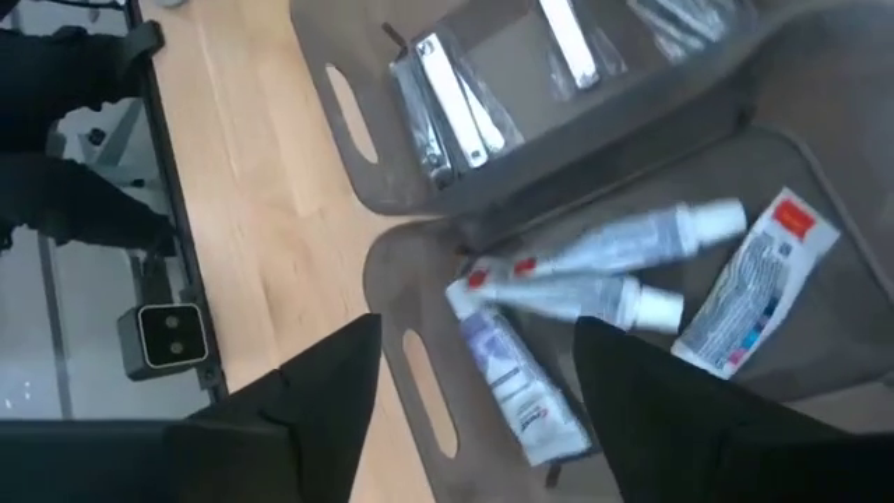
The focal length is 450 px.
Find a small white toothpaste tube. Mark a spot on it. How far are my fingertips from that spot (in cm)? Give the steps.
Where the fingertips would meet: at (486, 332), depth ≈ 10.9 cm
Small white toothpaste tube: at (792, 236), depth ≈ 18.9 cm
Ahead = object depth - fingertip depth = 18.9 - 10.9 = 8.0 cm
Right of the fingertips ≈ 13.7 cm
Down from the fingertips ≈ -2.6 cm
Distance = √(ahead² + right² + down²) = √(8.0² + 13.7² + (-2.6)²) = 16.1 cm
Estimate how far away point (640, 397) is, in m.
0.076
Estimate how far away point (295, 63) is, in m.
0.328
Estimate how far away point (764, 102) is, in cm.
19.9
